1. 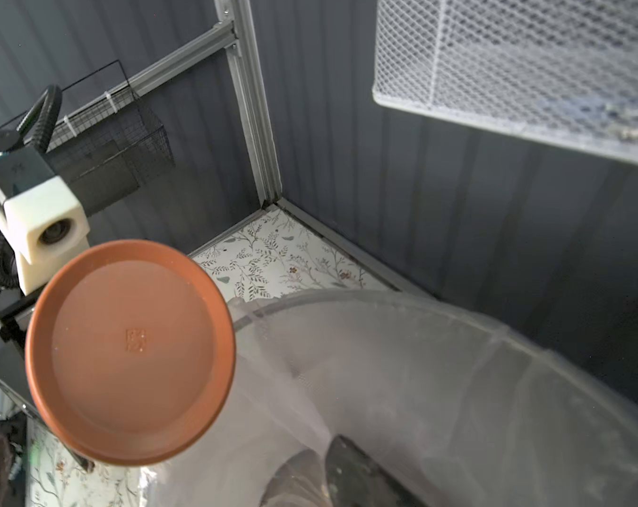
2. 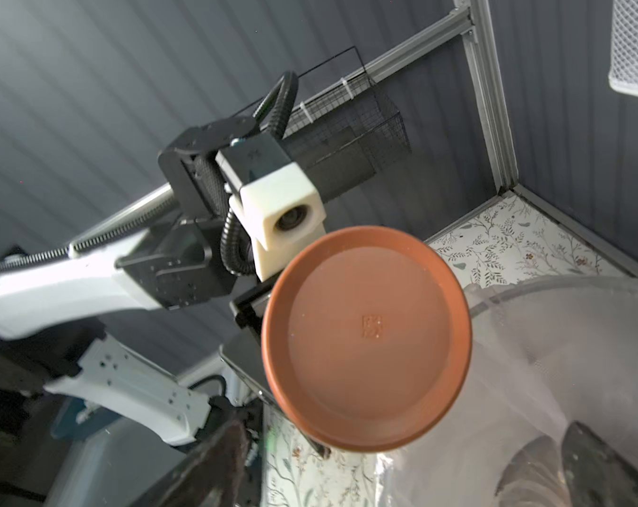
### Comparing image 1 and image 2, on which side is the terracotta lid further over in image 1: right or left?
Left

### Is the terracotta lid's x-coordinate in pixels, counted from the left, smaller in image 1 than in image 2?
Yes

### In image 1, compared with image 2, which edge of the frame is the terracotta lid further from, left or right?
Right

